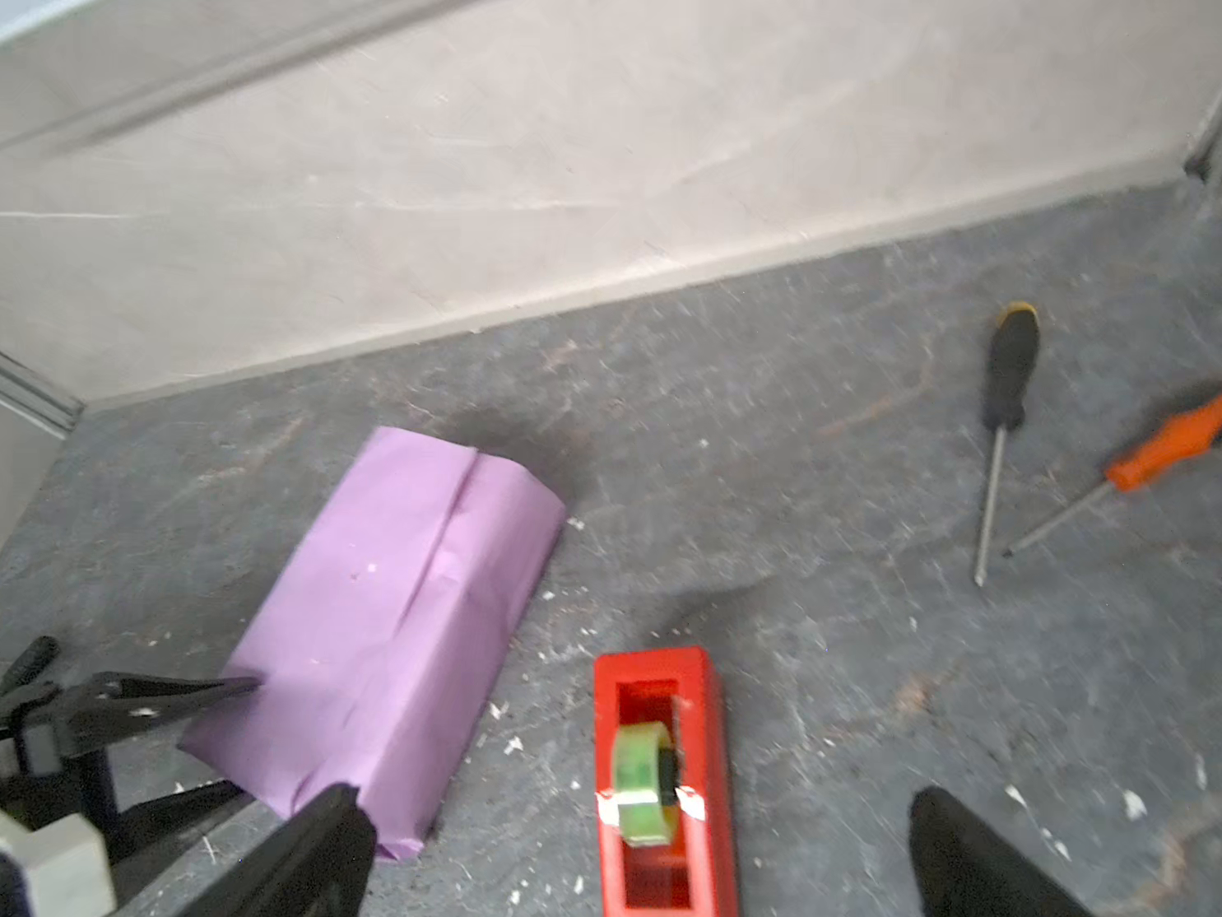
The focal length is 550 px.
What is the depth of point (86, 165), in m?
0.452
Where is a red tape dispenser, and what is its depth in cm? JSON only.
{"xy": [668, 855], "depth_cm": 25.3}
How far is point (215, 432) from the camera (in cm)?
56.7
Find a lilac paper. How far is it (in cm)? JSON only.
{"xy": [372, 646], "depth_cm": 31.0}
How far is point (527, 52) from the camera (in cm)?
38.5
